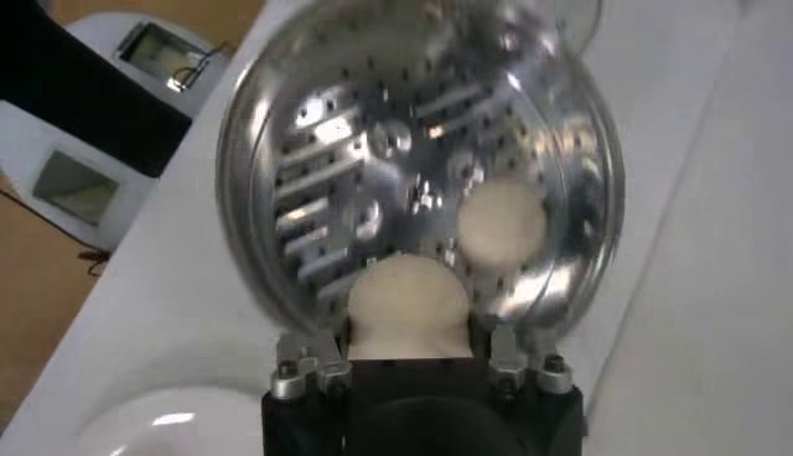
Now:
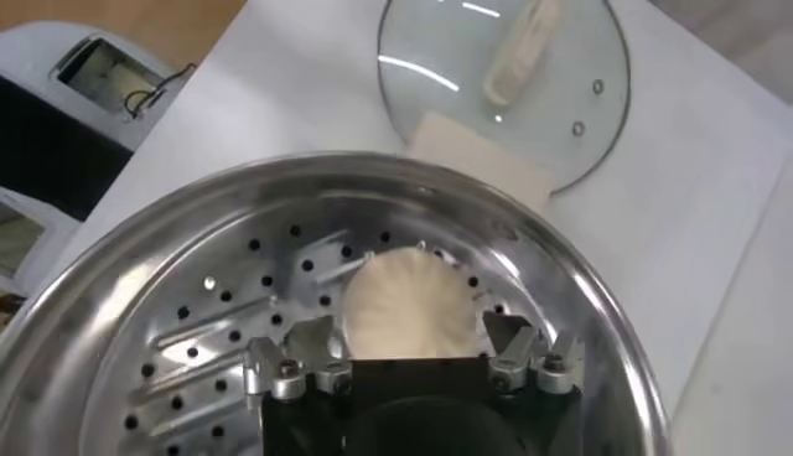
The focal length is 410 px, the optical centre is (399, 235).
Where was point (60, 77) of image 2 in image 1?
[122, 57]
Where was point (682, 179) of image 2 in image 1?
[651, 59]
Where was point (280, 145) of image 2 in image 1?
hidden
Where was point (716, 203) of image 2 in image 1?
[681, 77]
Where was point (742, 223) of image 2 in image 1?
[704, 92]
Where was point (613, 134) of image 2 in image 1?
[592, 28]
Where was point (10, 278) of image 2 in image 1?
[95, 229]
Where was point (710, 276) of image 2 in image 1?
[680, 134]
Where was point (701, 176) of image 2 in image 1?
[667, 57]
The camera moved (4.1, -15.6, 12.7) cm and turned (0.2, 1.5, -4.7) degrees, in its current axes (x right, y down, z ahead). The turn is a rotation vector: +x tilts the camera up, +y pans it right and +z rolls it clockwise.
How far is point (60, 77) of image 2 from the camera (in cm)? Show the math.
Same point in image 1: (122, 57)
Lens distortion: small
Corrected for the turn = (122, 57) rotated by (-0.2, -1.5, 4.7) degrees = (122, 33)
Parallax in x = 122 - 60 = 62 px
Pixels from centre = 122 - 399 = -277 px
Depth = (focal length * move right - pixels from centre * move ahead) / parallax = (410 * 4.1 - (-277) * 12.7) / 62 = (1681 - (-3517.9)) / 62 = 5198.9 / 62 = 83.9 cm
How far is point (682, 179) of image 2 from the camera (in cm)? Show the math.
Same point in image 1: (651, 59)
Lens distortion: small
Corrected for the turn = (651, 59) rotated by (-0.2, -1.5, 4.7) degrees = (649, 84)
Parallax in y = 84 - 179 = -95 px
Pixels from centre = 84 - 235 = -151 px
Depth = (focal length * move down - pixels from centre * move ahead) / parallax = (410 * (-15.6) - (-151) * 12.7) / (-95) = (-6396 - (-1917.7)) / (-95) = -4478.3 / (-95) = 47.1 cm
